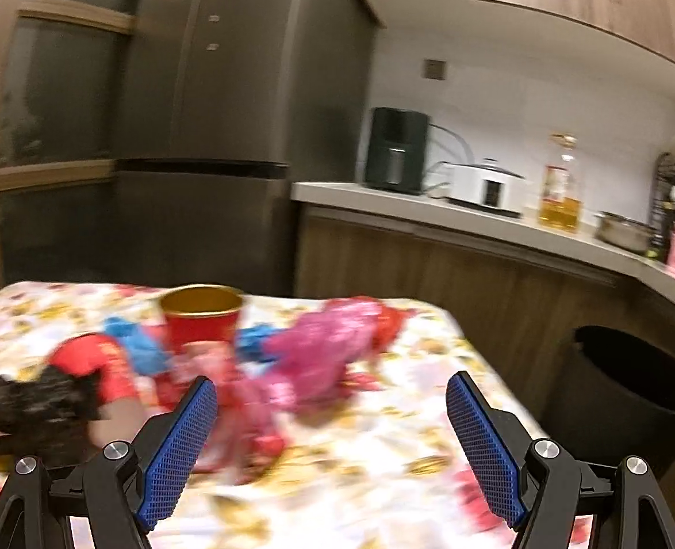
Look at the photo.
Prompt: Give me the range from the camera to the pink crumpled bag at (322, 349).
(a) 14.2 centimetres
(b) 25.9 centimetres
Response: (b) 25.9 centimetres

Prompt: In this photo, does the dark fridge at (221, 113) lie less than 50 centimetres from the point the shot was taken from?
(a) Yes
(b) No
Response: (b) No

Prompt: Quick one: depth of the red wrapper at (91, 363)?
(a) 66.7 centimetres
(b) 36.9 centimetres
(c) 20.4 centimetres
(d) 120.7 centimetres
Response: (c) 20.4 centimetres

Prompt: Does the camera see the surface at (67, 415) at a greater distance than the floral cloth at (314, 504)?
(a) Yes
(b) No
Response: (b) No

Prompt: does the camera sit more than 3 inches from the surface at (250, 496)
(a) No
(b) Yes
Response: (b) Yes

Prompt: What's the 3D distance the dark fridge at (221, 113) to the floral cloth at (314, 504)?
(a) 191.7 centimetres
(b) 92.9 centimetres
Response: (b) 92.9 centimetres

